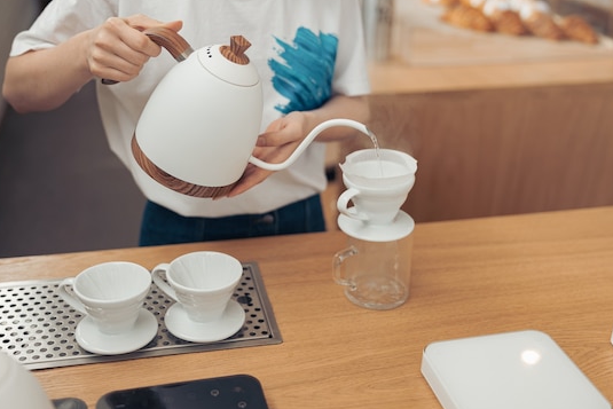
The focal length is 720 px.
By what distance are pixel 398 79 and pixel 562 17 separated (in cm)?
90

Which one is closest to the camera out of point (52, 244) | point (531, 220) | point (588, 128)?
point (531, 220)

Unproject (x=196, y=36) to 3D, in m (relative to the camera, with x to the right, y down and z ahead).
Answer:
(-0.17, -0.26, 1.13)

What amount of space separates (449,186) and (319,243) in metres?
1.17

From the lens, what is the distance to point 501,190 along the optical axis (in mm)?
2330

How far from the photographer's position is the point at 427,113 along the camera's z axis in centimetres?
215

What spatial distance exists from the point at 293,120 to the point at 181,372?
0.38 meters

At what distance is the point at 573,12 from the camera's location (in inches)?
107

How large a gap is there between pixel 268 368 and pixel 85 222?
219 centimetres

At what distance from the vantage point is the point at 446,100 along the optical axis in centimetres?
215

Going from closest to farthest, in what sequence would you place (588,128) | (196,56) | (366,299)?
1. (196,56)
2. (366,299)
3. (588,128)

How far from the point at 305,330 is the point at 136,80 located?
472 mm

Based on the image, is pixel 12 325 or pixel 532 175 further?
pixel 532 175

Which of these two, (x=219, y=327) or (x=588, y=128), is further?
(x=588, y=128)

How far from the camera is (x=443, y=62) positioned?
2340 millimetres

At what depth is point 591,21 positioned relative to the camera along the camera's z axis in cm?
266

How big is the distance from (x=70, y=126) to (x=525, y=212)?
2509 millimetres

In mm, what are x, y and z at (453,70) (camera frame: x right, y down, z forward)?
(464, -424, 2294)

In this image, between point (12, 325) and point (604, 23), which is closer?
point (12, 325)

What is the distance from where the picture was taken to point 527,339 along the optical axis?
917mm

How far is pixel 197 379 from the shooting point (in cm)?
86

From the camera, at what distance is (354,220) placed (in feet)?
3.23

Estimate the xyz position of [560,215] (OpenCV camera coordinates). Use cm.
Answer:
(46, 2, 132)
